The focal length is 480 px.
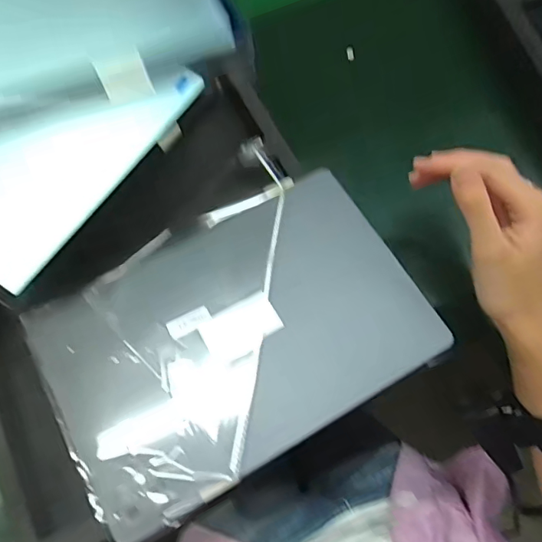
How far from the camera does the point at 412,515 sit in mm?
431

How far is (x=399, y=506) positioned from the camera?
443 millimetres

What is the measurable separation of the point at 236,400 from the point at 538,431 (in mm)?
229

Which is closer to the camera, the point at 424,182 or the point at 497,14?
the point at 424,182

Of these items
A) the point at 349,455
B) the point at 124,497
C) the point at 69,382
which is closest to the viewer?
the point at 124,497

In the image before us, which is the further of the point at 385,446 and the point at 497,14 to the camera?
the point at 385,446

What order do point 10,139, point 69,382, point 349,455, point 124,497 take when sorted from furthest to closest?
point 349,455, point 10,139, point 69,382, point 124,497

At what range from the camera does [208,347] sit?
32.9 cm

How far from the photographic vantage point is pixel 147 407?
31.5 centimetres

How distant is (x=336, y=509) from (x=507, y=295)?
27.8cm

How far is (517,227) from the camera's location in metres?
0.304

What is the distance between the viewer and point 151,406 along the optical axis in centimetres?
31.5

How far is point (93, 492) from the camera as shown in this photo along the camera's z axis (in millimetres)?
297

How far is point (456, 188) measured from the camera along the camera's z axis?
0.986 feet

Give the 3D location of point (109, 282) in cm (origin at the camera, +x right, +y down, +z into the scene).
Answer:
(-11.7, 0.9, 34.9)

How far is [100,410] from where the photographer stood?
315 millimetres

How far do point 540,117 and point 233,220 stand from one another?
11.90 inches

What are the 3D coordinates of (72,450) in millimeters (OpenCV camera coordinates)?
(-128, 116, 308)

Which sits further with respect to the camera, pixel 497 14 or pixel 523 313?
pixel 497 14

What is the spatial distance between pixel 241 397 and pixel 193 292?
0.083 metres

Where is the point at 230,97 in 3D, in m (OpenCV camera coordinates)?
(-0.037, -0.156, 0.440)

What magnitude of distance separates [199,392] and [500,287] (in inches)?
8.14

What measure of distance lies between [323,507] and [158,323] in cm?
26.7
